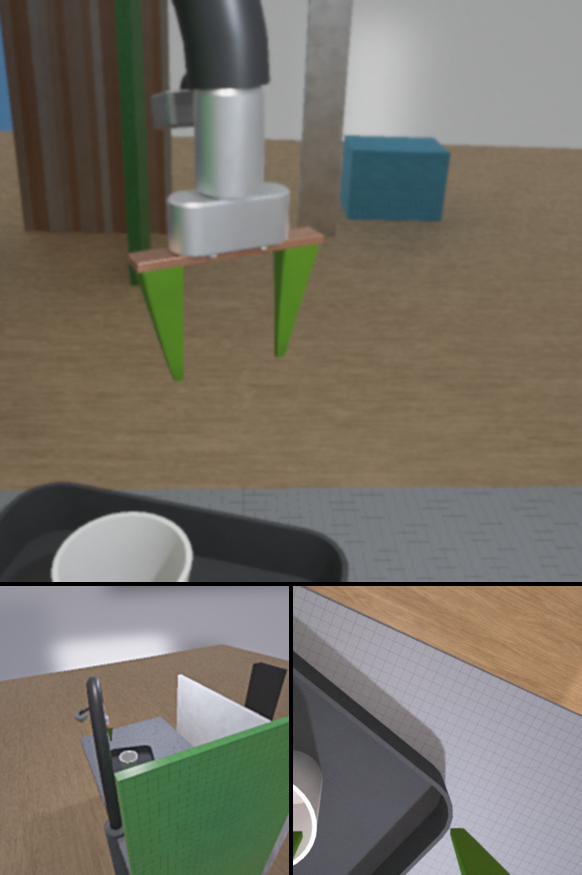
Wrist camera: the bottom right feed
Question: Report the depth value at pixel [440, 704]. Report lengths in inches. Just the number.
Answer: 12.8

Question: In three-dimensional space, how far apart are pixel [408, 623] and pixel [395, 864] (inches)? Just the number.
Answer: 30.5

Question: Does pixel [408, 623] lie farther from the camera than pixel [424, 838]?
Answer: yes

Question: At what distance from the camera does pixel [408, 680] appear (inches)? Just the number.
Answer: 12.4

